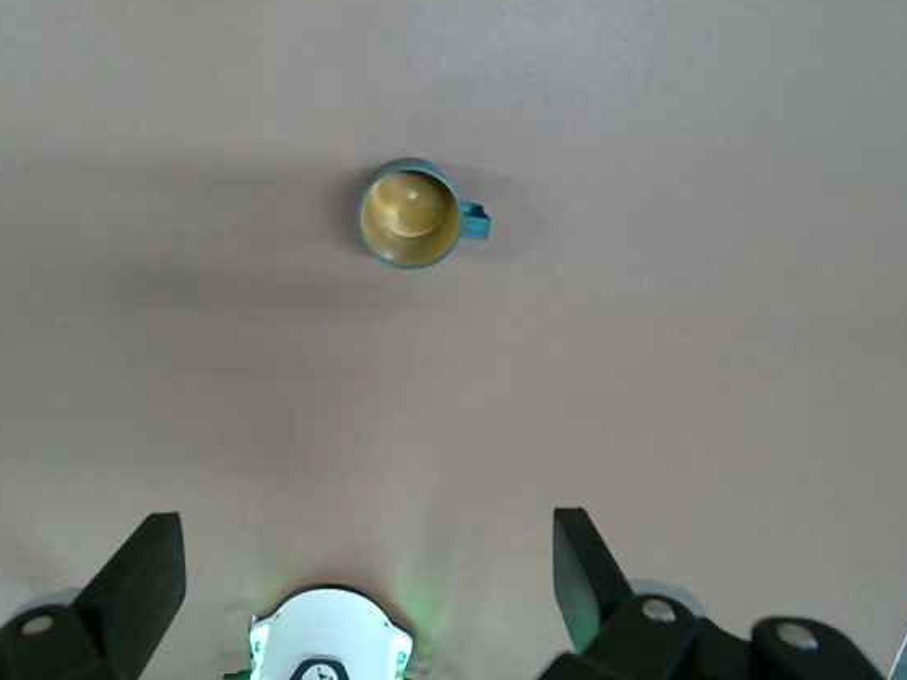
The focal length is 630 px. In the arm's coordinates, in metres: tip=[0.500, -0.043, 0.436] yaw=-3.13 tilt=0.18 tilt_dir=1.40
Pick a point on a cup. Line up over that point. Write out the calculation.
Cup: at (412, 217)
Going straight down, the gripper lands at: (409, 218)
Offset right in the image ≈ 0.003 m
Offset up in the image ≈ 0.001 m
Image right, in the arm's axes = (cos(yaw), sin(yaw)) = (cos(-3.13), sin(-3.13)) = (-1.000, -0.012)
Image up, in the arm's axes = (-sin(yaw), cos(yaw)) = (0.012, -1.000)
Move = offset right · image right + offset up · image up = 0.003 · (-1.000, -0.012) + 0.001 · (0.012, -1.000) = (-0.003, -0.001) m
Goal = tip + move = (0.500, -0.043) + (-0.003, -0.001) = (0.497, -0.044) m
Distance to move = √((-0.003)² + (-0.001)²) = 0.003 m
Already lined up (within 0.02 m)? 0.003 < 0.02, so yes
